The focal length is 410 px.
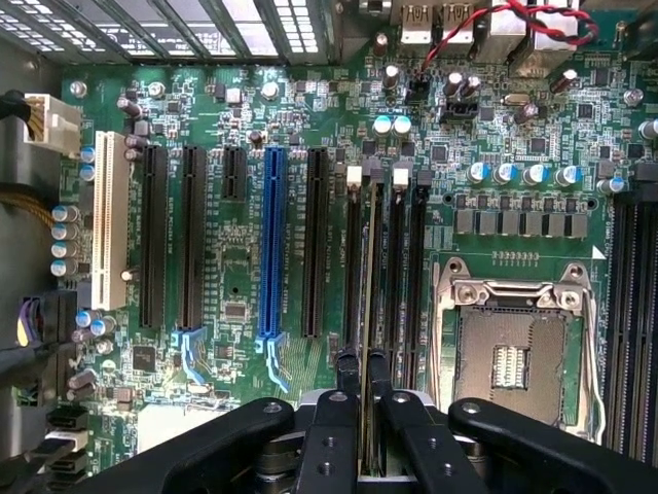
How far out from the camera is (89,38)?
0.589ft

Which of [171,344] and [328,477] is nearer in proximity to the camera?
[328,477]

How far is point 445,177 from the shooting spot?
0.194m

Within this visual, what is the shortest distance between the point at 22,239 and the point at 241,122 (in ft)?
0.394

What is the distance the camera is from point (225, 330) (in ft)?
0.670

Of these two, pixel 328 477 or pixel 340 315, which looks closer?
pixel 328 477

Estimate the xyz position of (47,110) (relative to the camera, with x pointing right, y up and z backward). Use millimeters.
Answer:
(-128, 65, -183)

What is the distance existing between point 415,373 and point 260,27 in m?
0.169

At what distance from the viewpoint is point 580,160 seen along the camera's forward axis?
189mm

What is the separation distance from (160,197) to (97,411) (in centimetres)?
11.8

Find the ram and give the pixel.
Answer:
(368, 298)

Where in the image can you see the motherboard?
(238,256)

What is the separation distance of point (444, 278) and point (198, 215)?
12.4cm

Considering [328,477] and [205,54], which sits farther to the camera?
[205,54]

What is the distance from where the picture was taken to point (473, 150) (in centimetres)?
19.2

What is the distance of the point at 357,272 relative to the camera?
0.195 metres

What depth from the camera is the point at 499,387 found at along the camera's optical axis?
192 millimetres

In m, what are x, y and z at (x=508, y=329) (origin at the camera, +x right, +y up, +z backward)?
(0.085, -0.037, -0.191)

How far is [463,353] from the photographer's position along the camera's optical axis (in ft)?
0.633
